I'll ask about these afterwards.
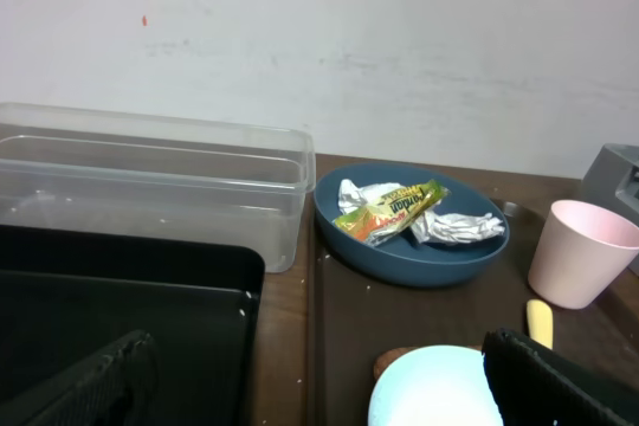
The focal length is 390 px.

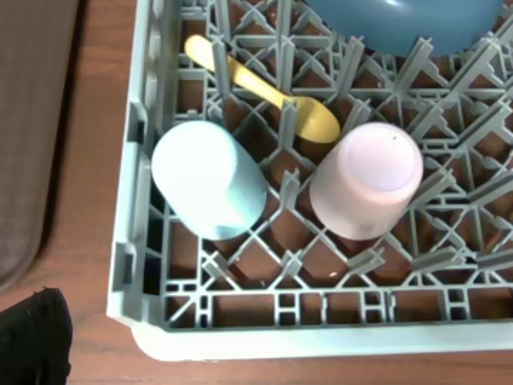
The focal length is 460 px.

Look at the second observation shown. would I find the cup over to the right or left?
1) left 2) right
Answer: 2
